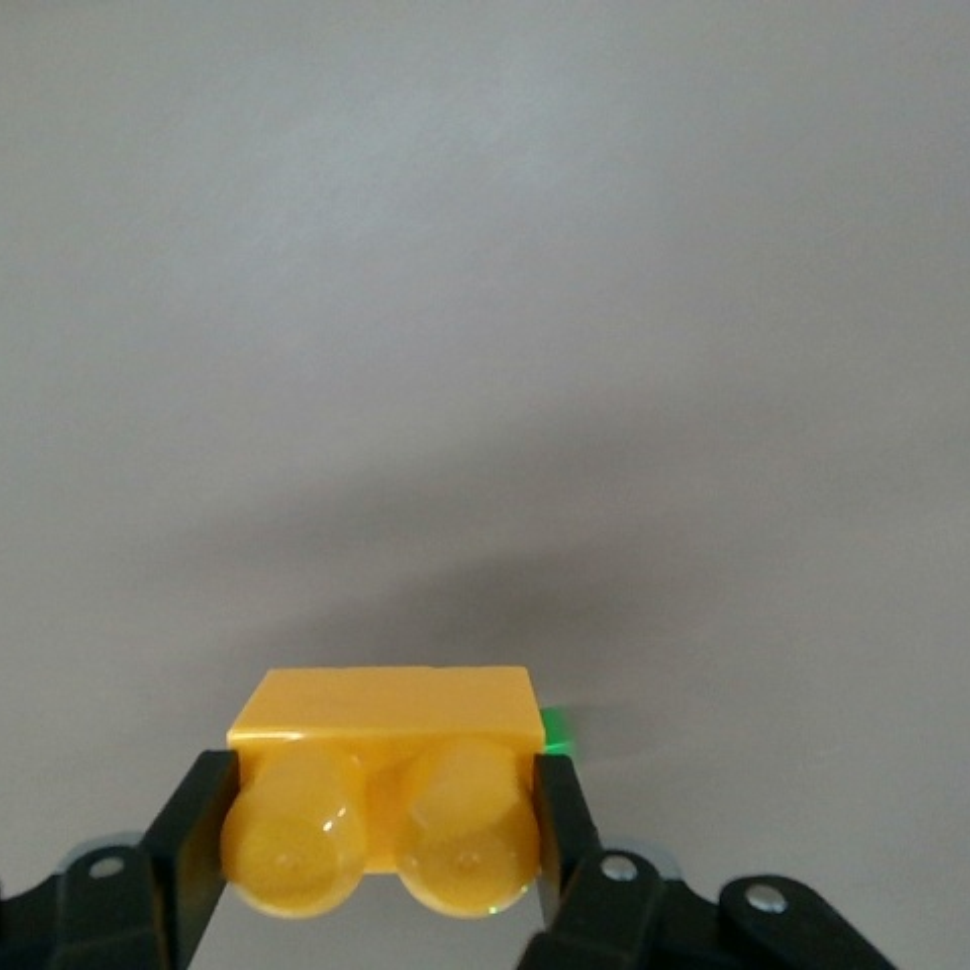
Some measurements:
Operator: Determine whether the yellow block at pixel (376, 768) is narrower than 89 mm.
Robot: yes
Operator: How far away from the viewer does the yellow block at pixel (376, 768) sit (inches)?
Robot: 6.1 in
